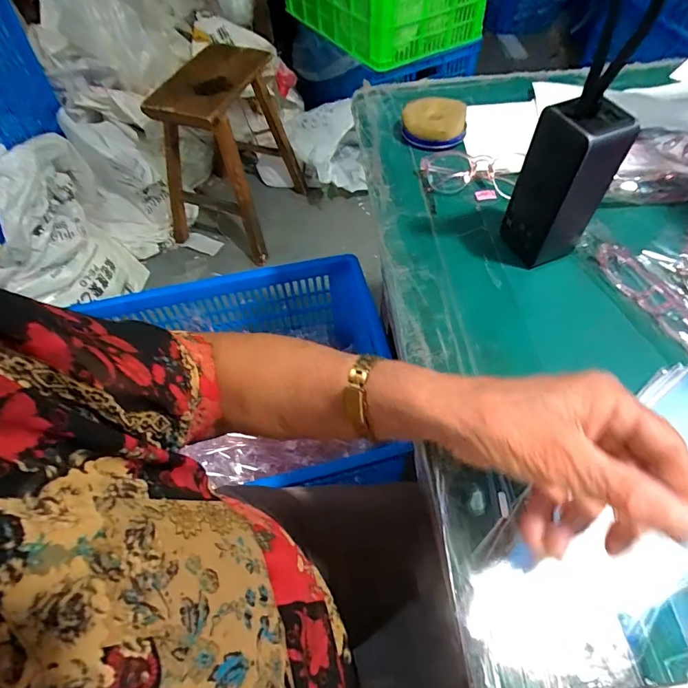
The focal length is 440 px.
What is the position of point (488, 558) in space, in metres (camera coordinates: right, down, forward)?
(0.090, 0.133, 0.276)

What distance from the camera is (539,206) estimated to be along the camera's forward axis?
37.2 centimetres

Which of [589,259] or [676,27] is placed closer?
[589,259]

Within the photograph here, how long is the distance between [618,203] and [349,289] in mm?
618

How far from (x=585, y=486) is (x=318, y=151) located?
1.471 m

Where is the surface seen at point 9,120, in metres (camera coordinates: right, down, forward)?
(-0.839, -0.561, 1.115)

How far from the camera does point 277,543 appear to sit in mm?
383

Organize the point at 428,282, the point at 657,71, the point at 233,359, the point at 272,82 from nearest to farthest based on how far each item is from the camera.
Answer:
the point at 233,359
the point at 428,282
the point at 657,71
the point at 272,82

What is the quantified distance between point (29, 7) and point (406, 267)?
1870mm

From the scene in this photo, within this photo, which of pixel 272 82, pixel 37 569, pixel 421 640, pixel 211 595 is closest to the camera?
pixel 37 569

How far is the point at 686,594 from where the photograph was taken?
0.264m

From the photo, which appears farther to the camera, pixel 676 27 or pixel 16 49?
pixel 676 27

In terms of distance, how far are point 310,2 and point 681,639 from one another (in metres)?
1.724

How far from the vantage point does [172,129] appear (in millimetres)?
1275

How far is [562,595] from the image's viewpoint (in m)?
0.265

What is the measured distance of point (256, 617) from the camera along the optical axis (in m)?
0.273

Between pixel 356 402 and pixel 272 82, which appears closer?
pixel 356 402

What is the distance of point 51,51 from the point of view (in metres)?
1.290

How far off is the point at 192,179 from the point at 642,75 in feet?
4.597

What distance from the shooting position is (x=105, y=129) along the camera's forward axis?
48.78 inches

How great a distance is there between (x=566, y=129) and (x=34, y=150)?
116.8 centimetres

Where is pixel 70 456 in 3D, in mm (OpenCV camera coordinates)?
(-141, 58, 230)

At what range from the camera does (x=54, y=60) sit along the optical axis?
131.5 cm
